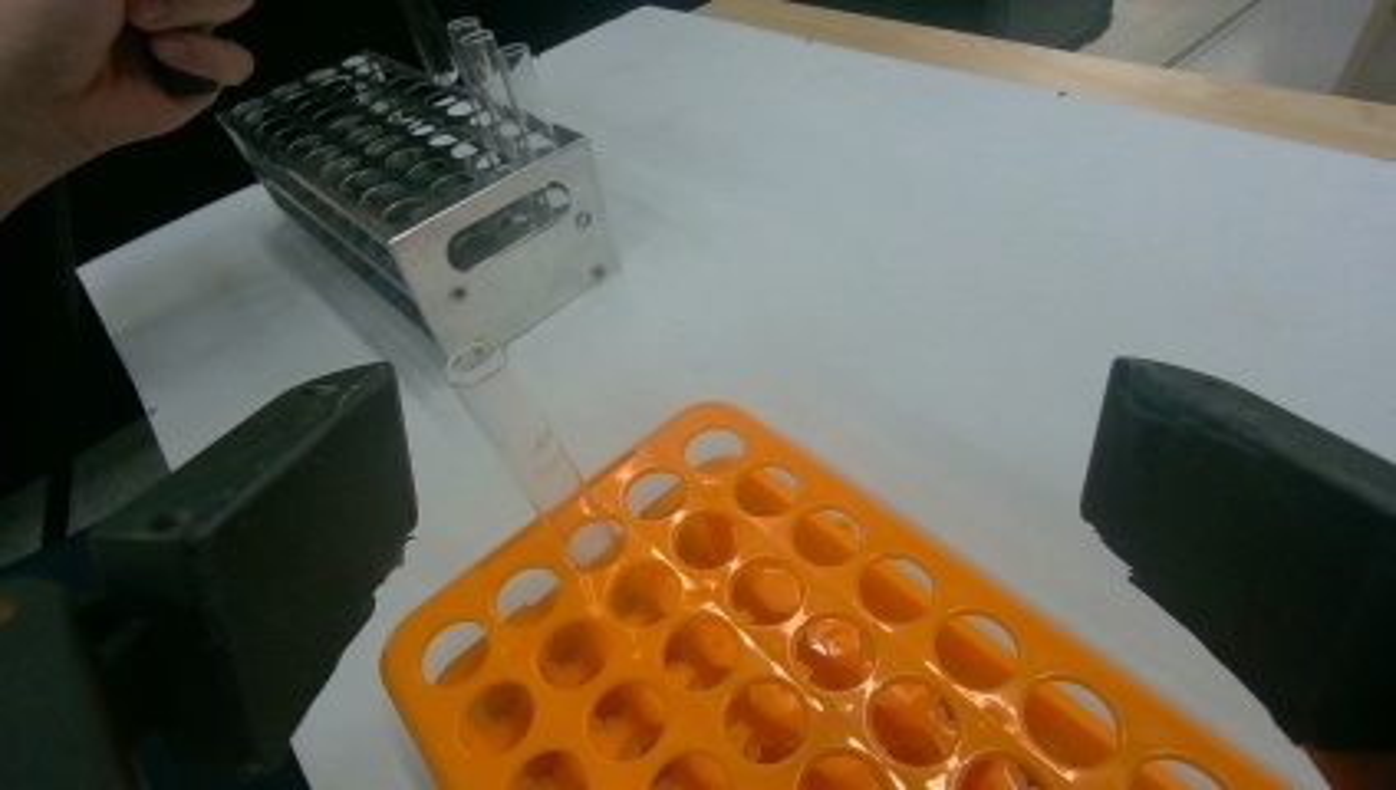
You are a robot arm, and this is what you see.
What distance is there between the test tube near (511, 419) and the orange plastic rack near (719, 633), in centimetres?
7.2 cm.

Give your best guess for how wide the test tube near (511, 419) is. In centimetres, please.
1.2 cm.

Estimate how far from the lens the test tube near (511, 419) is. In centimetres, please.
15.8 cm.

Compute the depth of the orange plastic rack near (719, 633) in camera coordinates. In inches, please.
6.9 in.

